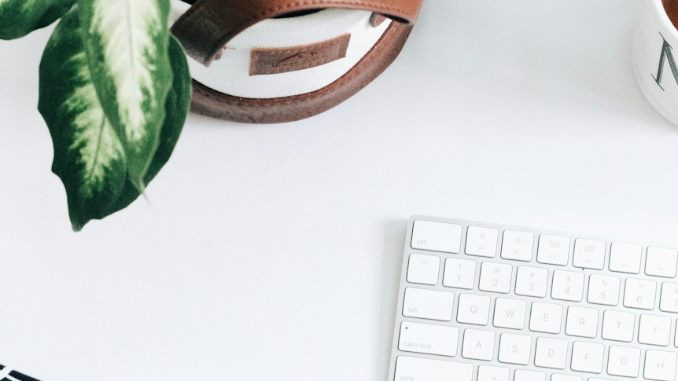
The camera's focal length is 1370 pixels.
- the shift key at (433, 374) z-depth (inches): 28.7
